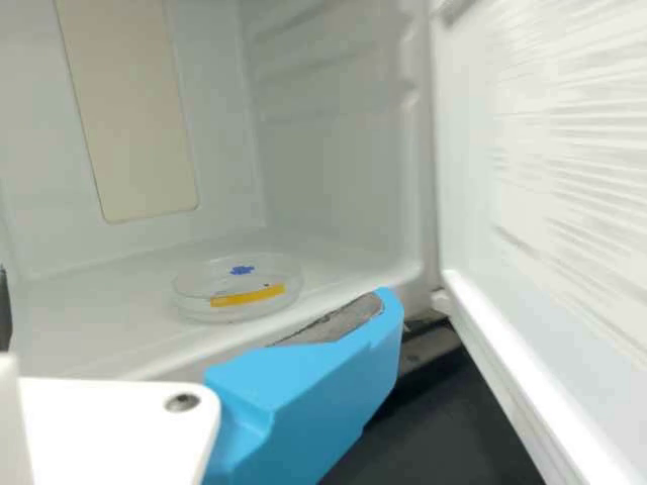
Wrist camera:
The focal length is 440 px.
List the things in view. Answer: Clear round dish, white chamber, open door, blue and white gripper.
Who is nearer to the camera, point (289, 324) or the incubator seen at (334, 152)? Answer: Point (289, 324)
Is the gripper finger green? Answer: No, the gripper finger is blue.
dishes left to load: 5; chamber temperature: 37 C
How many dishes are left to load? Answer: There are 5 dishes left to load.
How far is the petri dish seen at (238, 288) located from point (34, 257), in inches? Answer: About 9.7 in
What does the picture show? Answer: A blue and white gripper is in front of an open white chamber with a clear round dish inside.
